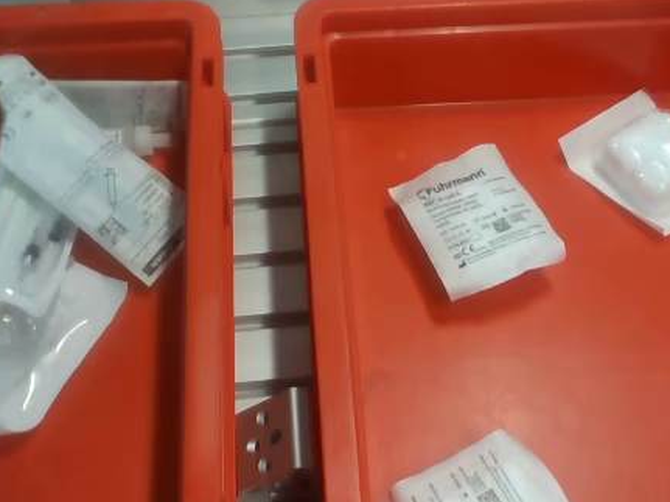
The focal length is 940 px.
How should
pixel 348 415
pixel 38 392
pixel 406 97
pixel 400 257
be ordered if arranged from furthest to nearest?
pixel 406 97 > pixel 400 257 > pixel 38 392 > pixel 348 415

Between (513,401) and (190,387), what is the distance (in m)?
0.17

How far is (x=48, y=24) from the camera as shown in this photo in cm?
53.5

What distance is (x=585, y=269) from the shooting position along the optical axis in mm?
534

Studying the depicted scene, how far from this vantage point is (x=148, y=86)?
552 mm

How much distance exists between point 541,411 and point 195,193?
0.21m

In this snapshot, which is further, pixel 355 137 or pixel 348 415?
pixel 355 137

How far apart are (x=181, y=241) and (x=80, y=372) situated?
0.290ft

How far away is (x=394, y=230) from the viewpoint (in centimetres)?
54.6

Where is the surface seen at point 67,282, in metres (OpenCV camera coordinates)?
(-0.144, 0.017, 0.511)

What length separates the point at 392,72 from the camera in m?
0.57

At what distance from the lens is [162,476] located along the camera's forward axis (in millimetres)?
469

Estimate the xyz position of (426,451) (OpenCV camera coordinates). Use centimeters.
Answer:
(4.6, 10.1, 47.7)

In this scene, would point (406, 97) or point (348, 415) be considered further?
point (406, 97)

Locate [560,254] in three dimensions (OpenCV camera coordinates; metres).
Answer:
(0.121, 0.002, 0.508)

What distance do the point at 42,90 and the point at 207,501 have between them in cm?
26.2

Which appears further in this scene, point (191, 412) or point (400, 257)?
point (400, 257)

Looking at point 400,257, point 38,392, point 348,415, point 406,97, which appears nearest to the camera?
point 348,415

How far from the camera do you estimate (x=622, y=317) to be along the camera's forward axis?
1.698 feet

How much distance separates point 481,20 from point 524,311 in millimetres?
170

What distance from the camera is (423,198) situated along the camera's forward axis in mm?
529

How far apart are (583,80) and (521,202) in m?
0.12

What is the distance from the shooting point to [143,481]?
0.47 metres
